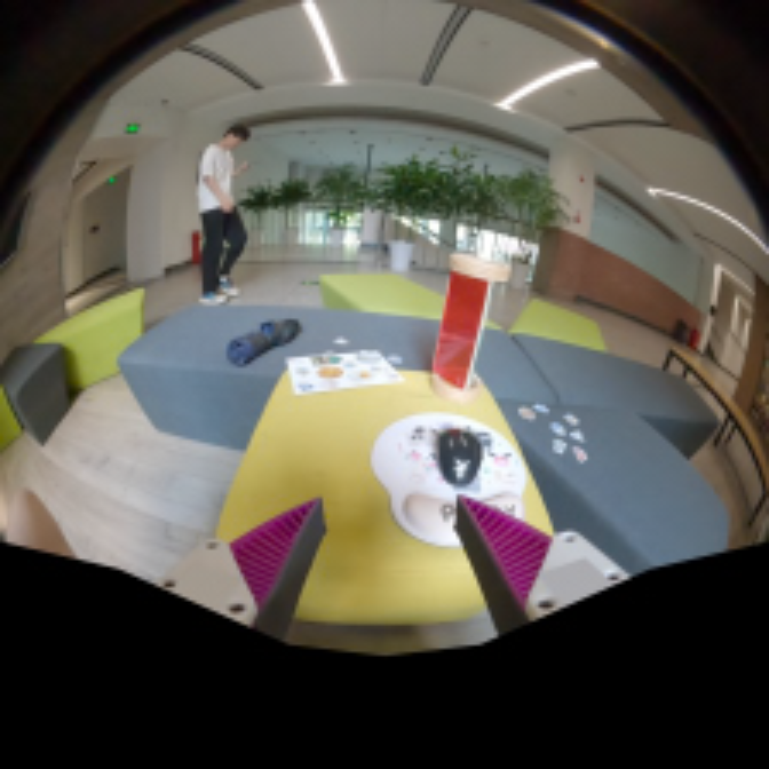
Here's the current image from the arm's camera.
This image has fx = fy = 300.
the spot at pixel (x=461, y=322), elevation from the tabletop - 139 millimeters
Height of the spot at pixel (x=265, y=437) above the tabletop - 0 millimeters
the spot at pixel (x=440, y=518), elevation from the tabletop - 22 millimeters
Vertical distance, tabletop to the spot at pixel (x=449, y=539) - 16 millimeters
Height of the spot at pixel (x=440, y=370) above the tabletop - 34 millimeters
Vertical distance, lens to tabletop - 306 millimeters
